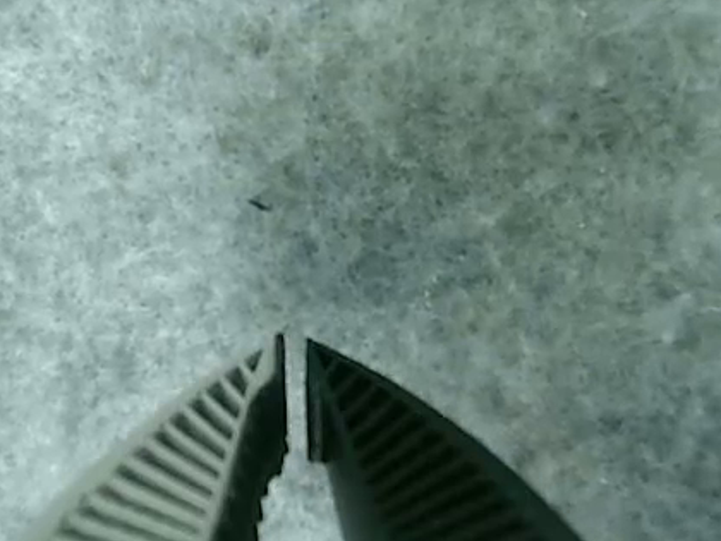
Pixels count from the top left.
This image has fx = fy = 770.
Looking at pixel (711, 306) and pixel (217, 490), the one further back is pixel (711, 306).
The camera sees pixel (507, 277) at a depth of 135 mm.
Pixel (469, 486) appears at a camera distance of 92 mm.
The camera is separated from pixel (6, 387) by 143 mm.
